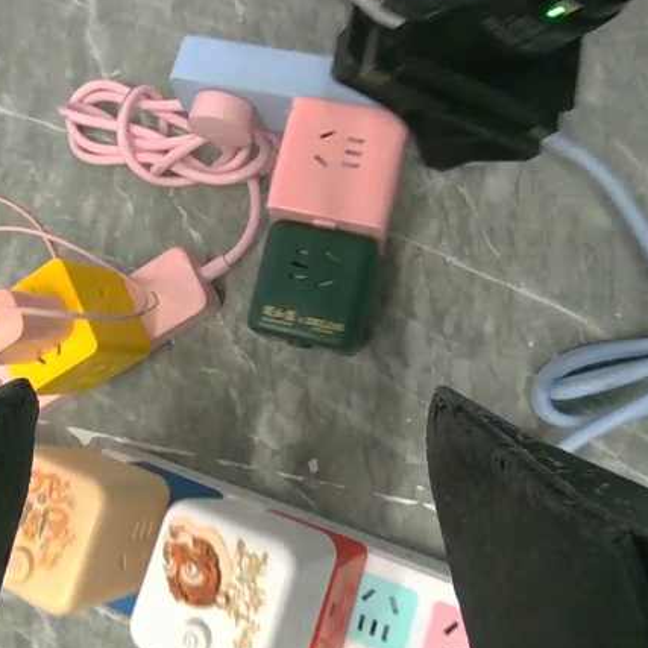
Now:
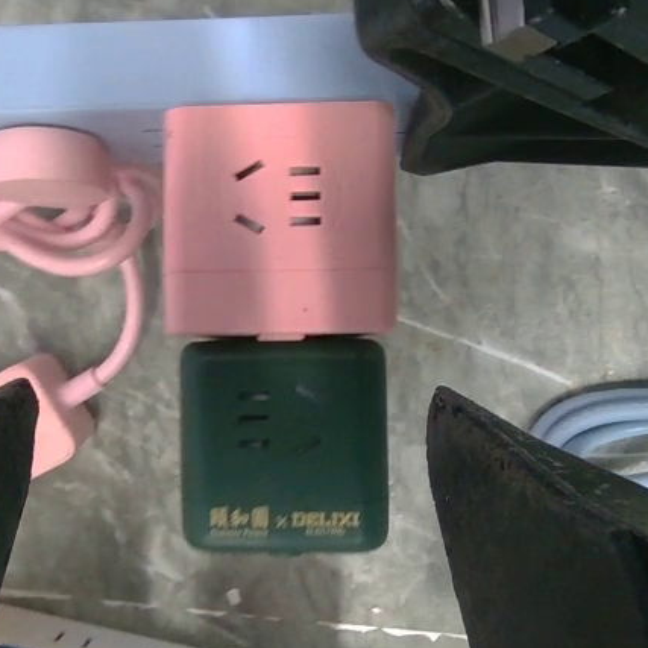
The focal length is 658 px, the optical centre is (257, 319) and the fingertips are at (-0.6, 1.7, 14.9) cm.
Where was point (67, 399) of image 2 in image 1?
[205, 274]
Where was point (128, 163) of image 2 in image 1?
[265, 127]
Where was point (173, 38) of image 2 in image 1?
[306, 63]
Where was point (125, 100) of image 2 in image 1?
[274, 89]
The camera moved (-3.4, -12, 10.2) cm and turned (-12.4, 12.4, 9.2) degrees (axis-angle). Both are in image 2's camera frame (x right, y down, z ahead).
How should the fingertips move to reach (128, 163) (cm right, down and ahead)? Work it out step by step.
In image 1: (265, 127)
Lens distortion: small
With the camera's turn undone = (265, 127) rotated by (12.4, -12.4, -9.2) degrees = (67, -35)
Shift in y = -35 - 163 = -198 px
Pixels from centre = -35 - 319 = -354 px
Depth = (focal length * move down - pixels from centre * move ahead) / shift = (658 * (-12) - (-354) * 10.2) / (-198) = (-7896 - (-3610.8)) / (-198) = -4285.2 / (-198) = 21.6 cm
Right of the camera = (x - centre x) * depth / focal length = (128 - 257) * 21.6 / 658 = -4.2 cm
Down from the camera = (y - centre y) * depth / focal length = (163 - 319) * 21.6 / 658 = -5.1 cm
From the fingertips = (right, down, depth) - fingertips = (-4.2, -5.1, 21.6) - (-0.6, 1.7, 14.9) = (-3.6, -6.8, 6.7) cm
Would closing now pinch that exact spot? no
